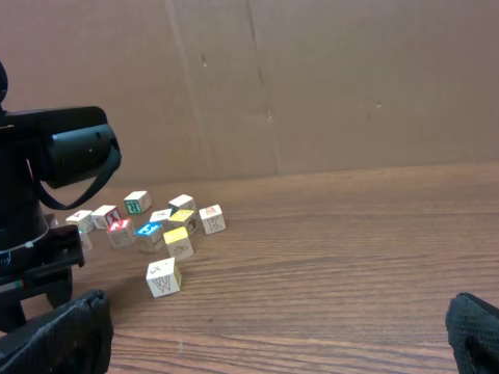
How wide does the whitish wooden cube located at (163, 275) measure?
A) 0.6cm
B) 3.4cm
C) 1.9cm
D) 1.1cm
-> B
